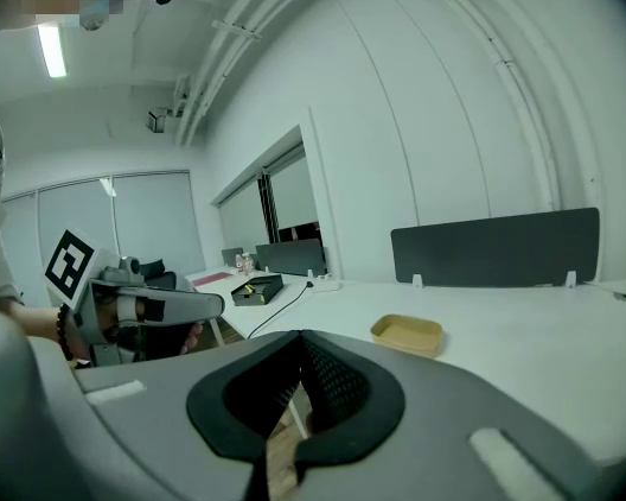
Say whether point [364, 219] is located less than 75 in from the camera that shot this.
yes
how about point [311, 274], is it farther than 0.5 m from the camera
yes
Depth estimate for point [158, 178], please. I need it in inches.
Around 77.0 in.
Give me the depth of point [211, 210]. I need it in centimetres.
That's 252.8 cm.
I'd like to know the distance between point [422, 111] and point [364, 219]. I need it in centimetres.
My estimate is 58.6 cm.
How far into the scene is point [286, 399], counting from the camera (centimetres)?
It's 8.9 cm away.
